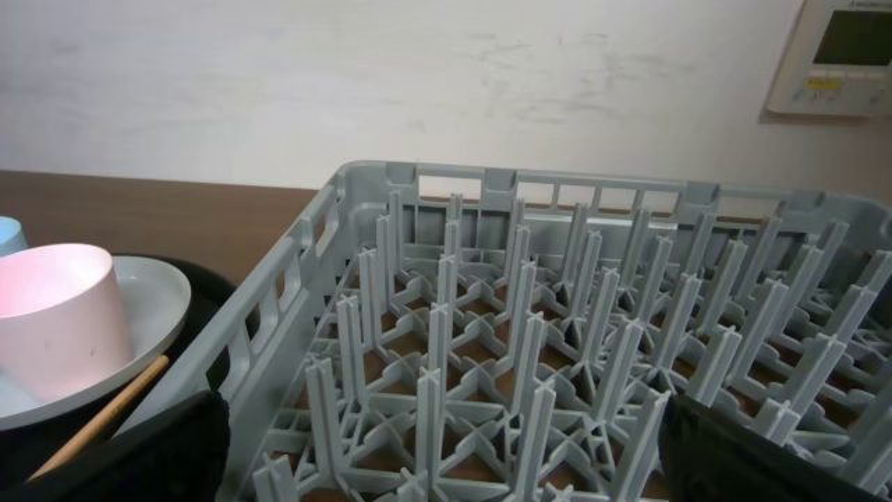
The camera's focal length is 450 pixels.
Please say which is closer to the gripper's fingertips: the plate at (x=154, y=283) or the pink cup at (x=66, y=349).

the pink cup

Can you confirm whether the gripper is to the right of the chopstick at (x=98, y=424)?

yes

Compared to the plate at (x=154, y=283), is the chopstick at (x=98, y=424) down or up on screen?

down

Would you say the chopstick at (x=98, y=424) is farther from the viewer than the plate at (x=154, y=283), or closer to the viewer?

closer

